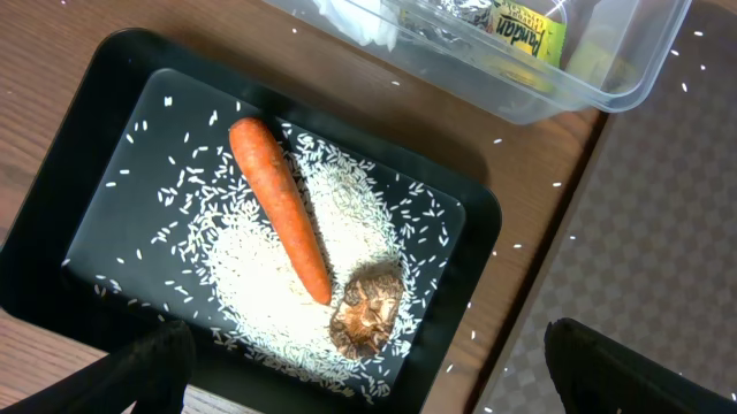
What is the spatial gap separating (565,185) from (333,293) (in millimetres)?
197

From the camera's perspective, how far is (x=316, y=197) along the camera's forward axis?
10.55 inches

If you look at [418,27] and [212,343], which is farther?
[212,343]

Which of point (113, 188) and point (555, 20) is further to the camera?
point (555, 20)

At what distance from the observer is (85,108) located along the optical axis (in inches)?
8.92

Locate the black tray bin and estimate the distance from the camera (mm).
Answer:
[107, 73], 228 mm

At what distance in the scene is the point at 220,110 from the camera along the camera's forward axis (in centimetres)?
26.2

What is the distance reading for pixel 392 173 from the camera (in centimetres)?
27.4

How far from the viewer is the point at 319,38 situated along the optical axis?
10.70 inches

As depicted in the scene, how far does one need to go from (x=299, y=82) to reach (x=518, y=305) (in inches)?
9.23

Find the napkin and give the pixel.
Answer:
(357, 17)

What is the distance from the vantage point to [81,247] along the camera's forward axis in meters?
0.255

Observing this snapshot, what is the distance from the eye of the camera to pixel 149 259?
0.849 ft

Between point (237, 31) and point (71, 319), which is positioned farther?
point (237, 31)

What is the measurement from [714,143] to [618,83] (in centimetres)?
17.9

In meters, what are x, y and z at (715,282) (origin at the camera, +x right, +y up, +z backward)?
(0.278, -0.060, -0.298)

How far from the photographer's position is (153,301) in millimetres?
260

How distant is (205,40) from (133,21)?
51 millimetres

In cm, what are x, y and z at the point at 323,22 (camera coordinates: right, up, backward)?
(-3.4, 13.2, -26.5)

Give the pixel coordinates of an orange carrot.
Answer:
[281, 209]
